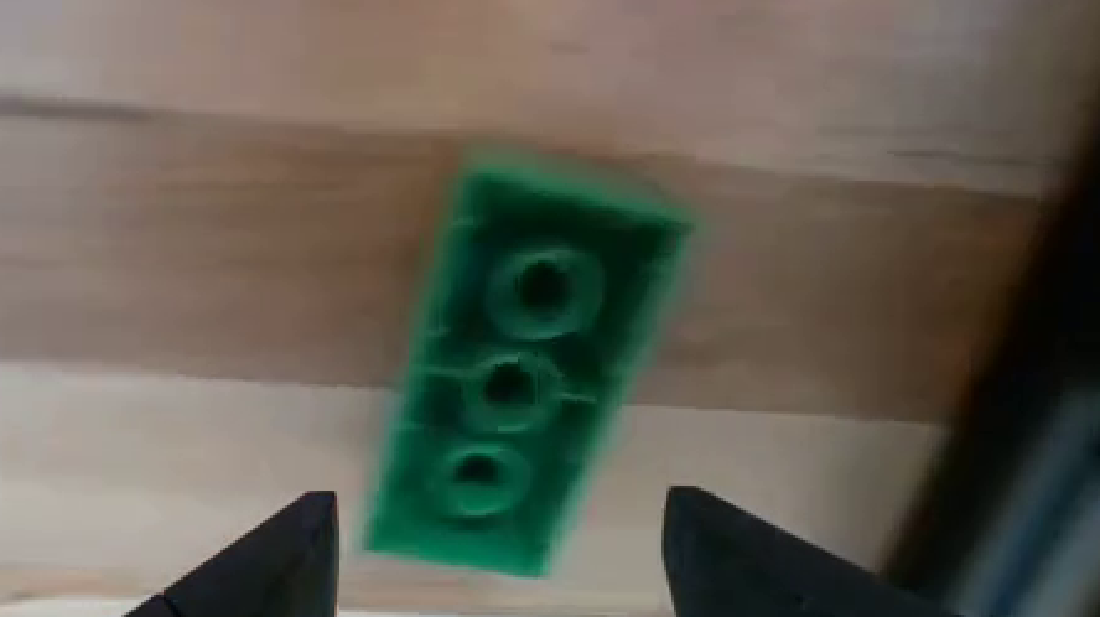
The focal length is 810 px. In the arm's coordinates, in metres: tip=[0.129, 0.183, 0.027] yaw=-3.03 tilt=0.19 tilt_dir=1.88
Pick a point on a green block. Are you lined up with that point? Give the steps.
Green block: pixel (553, 273)
Spot straight below the gripper: (495, 427)
Error right in the picture ≈ 0.008 m
Error up in the picture ≈ 0.025 m
Picture right, in the arm's axes = (cos(yaw), sin(yaw)) = (cos(-3.03), sin(-3.03)) = (-0.994, -0.111)
Picture up, in the arm's axes = (-sin(yaw), cos(yaw)) = (0.111, -0.994)
Move = error right × picture right + error up × picture up = 0.008 × (-0.994, -0.111) + 0.025 × (0.111, -0.994) = (-0.005, -0.026) m
New position = tip + move = (0.129, 0.183) + (-0.005, -0.026) = (0.124, 0.157) m
Distance to move = √((-0.005)² + (-0.026)²) = 0.026 m
Lined up (within 0.02 m)? 0.026 ≥ 0.02, so no
